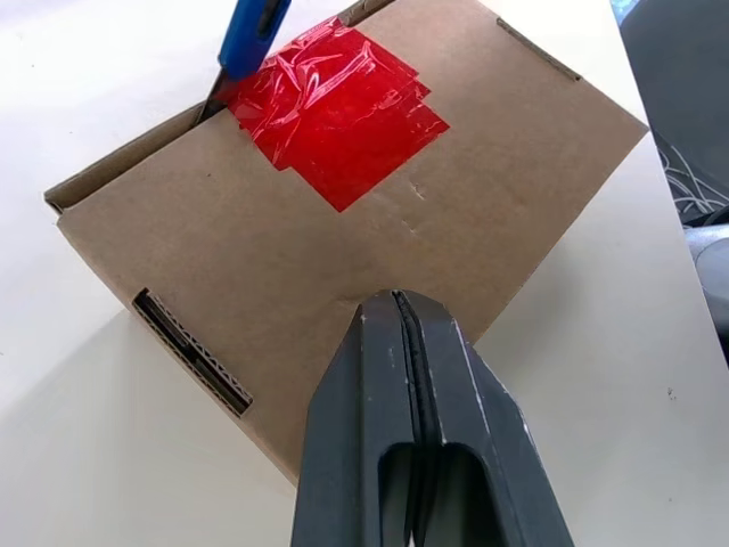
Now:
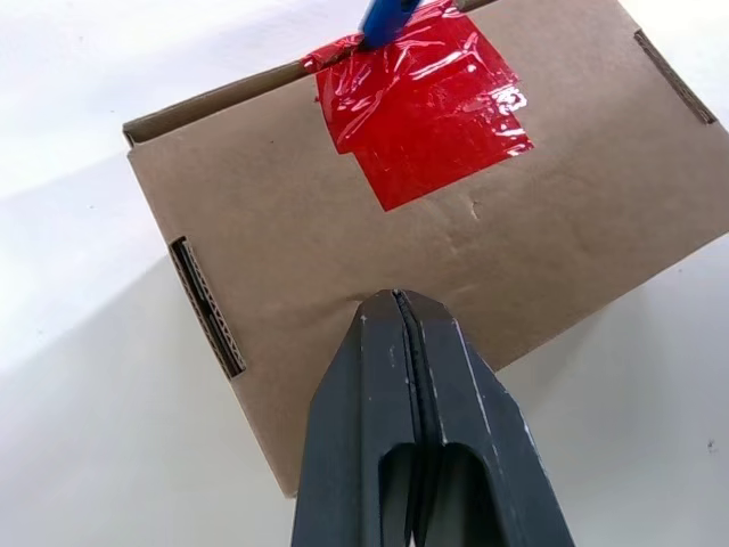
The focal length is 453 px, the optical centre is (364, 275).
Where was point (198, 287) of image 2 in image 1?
moved
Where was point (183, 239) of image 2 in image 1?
moved
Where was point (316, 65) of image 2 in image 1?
moved
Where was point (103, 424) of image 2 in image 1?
[64, 467]
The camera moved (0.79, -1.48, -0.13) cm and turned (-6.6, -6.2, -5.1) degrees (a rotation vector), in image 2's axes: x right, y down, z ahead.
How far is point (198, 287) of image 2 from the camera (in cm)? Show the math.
Same point in image 1: it moved, so can't triangulate
Depth ≈ 10.1 cm
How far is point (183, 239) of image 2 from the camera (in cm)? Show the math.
Same point in image 1: it moved, so can't triangulate
Depth ≈ 10.2 cm
